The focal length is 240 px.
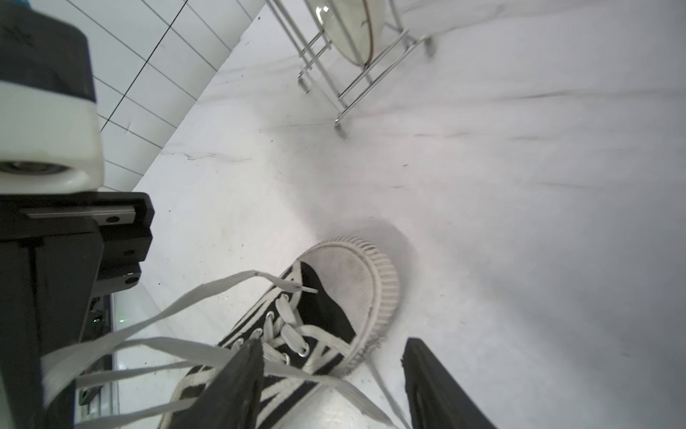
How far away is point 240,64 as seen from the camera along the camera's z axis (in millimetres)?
488

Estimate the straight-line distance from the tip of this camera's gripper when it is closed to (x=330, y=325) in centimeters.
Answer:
8.3

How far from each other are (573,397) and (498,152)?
0.152 m

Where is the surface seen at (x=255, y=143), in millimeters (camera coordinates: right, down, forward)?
(-120, -101, 366)

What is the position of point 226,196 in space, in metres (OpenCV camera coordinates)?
(-0.160, -0.026, 0.359)

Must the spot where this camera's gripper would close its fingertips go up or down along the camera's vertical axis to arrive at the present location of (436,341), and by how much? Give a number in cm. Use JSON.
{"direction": "down", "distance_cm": 3.4}

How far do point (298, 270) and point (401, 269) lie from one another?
8.6cm

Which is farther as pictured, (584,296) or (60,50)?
(584,296)

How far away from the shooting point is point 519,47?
0.692 ft

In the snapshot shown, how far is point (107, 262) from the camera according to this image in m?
0.149

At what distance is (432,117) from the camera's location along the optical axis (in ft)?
0.756

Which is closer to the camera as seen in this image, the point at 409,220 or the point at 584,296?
the point at 584,296

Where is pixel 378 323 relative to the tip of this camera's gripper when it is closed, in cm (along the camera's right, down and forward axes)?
(3.0, 2.0, 7.1)

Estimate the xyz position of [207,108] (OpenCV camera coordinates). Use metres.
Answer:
(-0.262, -0.204, 0.497)

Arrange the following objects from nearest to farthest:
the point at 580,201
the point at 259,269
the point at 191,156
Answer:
the point at 580,201 < the point at 259,269 < the point at 191,156

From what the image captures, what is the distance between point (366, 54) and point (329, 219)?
0.147 meters

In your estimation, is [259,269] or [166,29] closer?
[259,269]

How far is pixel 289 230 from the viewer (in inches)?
10.81

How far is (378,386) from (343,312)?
62mm

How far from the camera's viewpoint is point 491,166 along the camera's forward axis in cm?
19.0

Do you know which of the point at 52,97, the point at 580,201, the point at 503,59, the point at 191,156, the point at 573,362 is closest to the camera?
the point at 52,97

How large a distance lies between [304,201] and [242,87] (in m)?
0.300

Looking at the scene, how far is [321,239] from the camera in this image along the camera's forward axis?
249 mm

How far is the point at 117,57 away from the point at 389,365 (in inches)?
26.24

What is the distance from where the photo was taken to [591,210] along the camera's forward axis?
0.153 m

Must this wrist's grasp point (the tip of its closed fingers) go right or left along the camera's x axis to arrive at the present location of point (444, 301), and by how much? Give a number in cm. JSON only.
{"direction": "right", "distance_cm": 8.1}

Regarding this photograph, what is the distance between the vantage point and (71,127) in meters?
0.070
